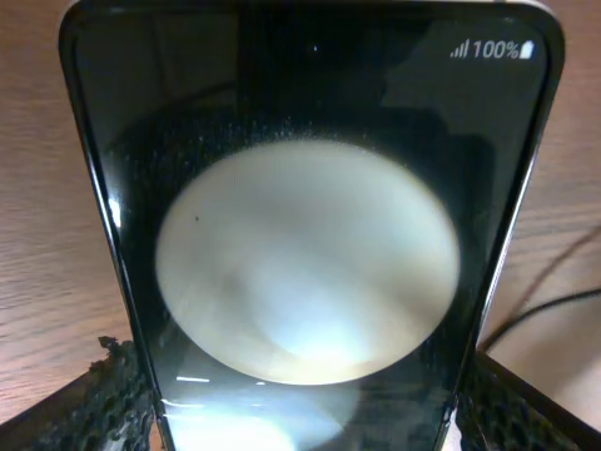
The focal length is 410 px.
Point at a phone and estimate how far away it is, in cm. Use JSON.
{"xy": [309, 132], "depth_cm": 6.5}
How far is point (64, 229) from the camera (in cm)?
17.0
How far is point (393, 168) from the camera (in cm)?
6.7
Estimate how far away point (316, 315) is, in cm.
8.0
